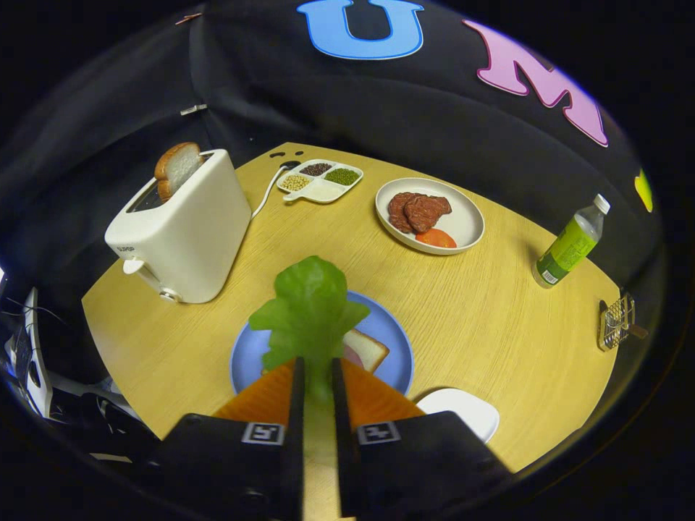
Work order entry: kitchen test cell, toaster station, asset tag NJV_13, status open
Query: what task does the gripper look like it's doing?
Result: Making a sandwich, adding lettuce
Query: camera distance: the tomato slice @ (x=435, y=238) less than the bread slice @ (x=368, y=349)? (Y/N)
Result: N
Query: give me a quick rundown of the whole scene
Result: A gripper is holding a green lettuce leaf over a blue plate with bread on it. Around it are a white toaster with bread in it, a divided dish of beans or grains, a plate with meat and a tomato slice, and a green-labelled bottle. Dark fabric hangs behind with big blue and pink letters on it.
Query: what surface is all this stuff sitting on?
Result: It's sitting on a light wood-grain table.
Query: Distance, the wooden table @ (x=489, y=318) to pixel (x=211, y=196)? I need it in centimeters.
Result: 41.8cm
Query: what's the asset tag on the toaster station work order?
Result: The asset tag is NJV_13.
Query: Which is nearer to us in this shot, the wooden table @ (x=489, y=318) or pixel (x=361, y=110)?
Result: the wooden table @ (x=489, y=318)
